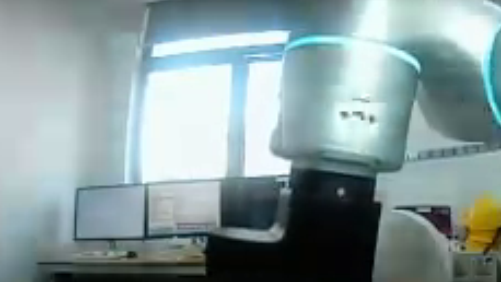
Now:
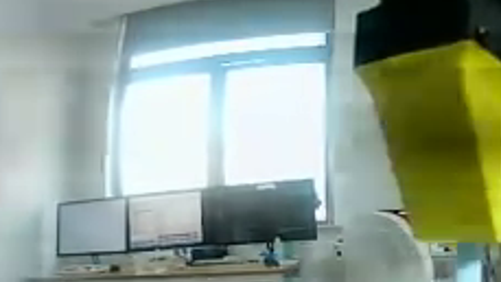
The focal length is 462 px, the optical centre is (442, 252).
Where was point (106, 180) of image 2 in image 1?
[125, 166]
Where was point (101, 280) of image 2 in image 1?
[118, 266]
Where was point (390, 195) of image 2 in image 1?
[408, 192]
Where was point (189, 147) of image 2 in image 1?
[209, 136]
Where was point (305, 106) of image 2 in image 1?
hidden
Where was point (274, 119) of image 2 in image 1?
hidden
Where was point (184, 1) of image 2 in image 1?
out of view
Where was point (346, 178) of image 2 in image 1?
hidden
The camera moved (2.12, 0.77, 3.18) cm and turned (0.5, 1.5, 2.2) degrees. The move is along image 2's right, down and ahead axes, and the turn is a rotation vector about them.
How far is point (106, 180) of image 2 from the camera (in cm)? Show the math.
Same point in image 1: (125, 166)
Lens distortion: too large to triangulate
Estimated depth ≈ 239.7 cm
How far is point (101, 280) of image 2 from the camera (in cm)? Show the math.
Same point in image 1: (118, 266)
Lens distortion: too large to triangulate
Estimated depth ≈ 179.9 cm
